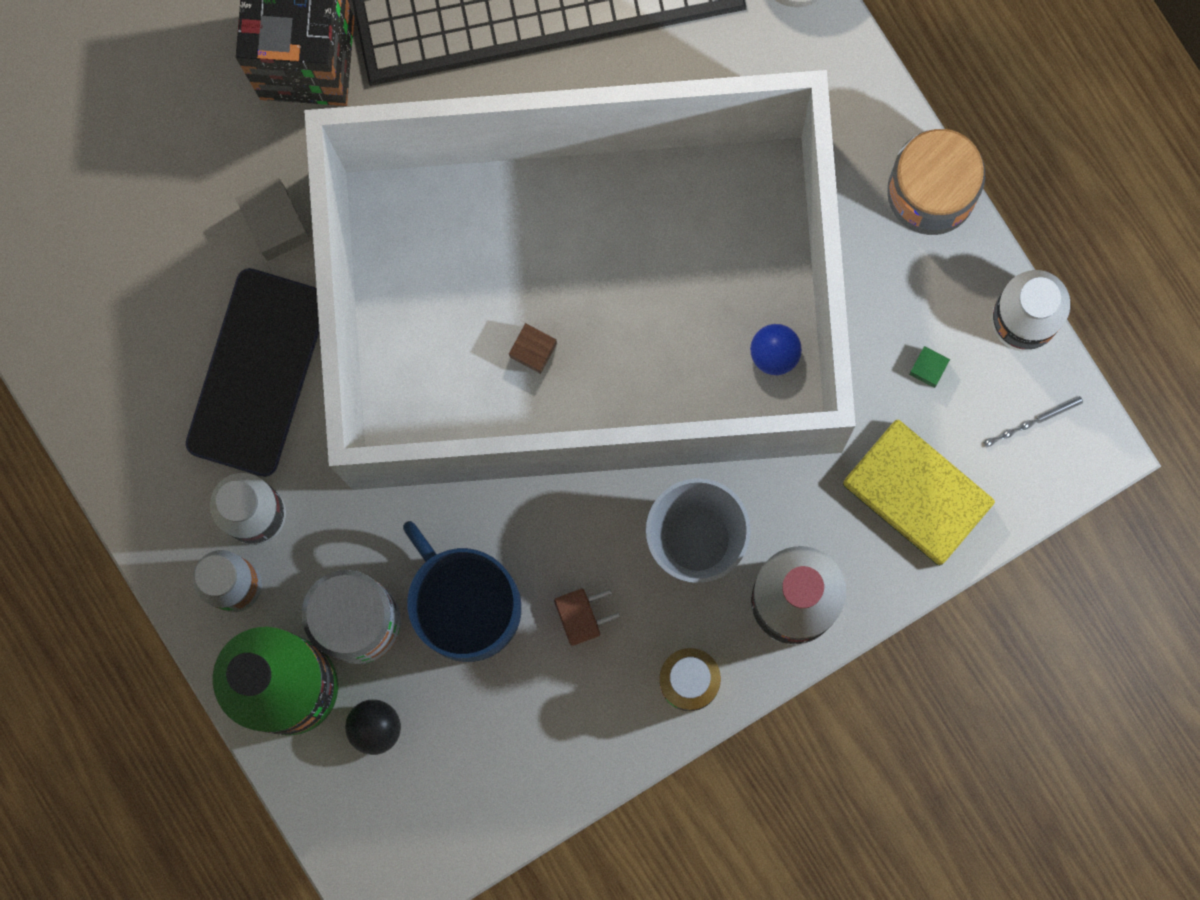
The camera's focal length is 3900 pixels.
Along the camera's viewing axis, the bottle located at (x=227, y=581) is 2.9m out.
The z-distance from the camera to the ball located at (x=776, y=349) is 3.0m.
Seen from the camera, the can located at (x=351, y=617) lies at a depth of 2.9m.
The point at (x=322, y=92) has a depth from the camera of 3.0m.
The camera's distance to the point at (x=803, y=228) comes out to 3.0m.
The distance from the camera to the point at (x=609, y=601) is 3.0m.
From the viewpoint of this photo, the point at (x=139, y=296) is 3.0m away.
